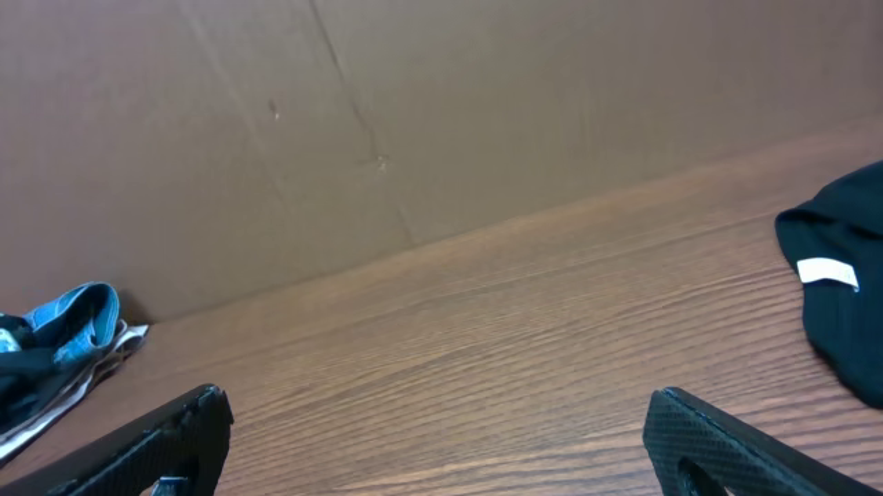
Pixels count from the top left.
The fingertips would draw even with the white label near column 817, row 269 after a forward move of 227 mm.
